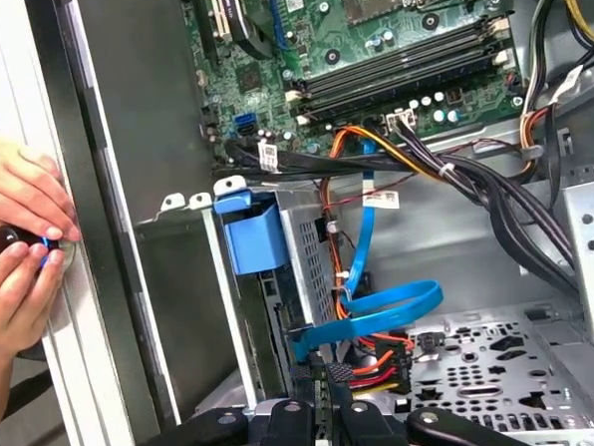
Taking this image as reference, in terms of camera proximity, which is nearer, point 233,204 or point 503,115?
point 233,204

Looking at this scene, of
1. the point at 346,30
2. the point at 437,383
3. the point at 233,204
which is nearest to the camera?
the point at 233,204

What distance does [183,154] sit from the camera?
11.74 inches

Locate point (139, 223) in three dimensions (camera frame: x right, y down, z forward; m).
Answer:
(-0.085, 0.001, 0.211)

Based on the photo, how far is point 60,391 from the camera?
45.9cm

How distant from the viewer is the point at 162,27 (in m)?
0.314

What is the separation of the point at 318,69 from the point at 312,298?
0.644ft

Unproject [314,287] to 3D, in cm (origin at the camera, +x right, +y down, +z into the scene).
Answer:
(1.0, 3.6, 21.8)

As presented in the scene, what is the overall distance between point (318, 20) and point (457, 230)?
0.201 m

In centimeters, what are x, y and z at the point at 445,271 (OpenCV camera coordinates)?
(12.0, 3.9, 31.9)

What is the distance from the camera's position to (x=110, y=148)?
0.665ft

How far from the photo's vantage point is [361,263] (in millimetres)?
268

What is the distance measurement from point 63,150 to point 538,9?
307mm

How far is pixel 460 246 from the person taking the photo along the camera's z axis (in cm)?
31.4

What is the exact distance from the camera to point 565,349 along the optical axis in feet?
0.745

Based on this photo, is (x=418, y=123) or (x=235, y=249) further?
(x=418, y=123)

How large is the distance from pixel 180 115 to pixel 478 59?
217 millimetres

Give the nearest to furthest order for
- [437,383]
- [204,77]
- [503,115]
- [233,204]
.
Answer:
[233,204] → [437,383] → [503,115] → [204,77]

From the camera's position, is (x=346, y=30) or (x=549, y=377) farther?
(x=346, y=30)

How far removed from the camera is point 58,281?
16.57 inches

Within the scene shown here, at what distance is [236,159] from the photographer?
285 millimetres

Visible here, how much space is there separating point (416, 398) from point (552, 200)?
13.2 cm

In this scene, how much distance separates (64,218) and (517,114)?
0.431 m
